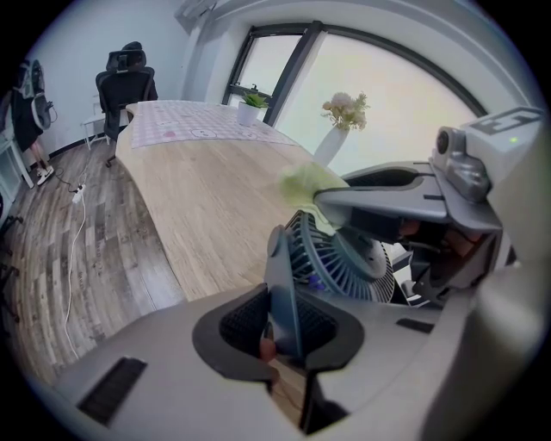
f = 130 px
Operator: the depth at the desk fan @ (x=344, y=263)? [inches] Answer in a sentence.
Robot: The camera is separated from the desk fan @ (x=344, y=263) by 4.1 in.
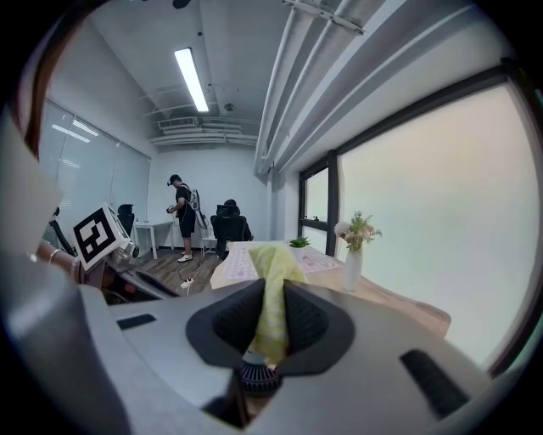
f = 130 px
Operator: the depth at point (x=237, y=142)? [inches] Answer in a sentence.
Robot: The camera is separated from point (x=237, y=142) by 108.9 in.
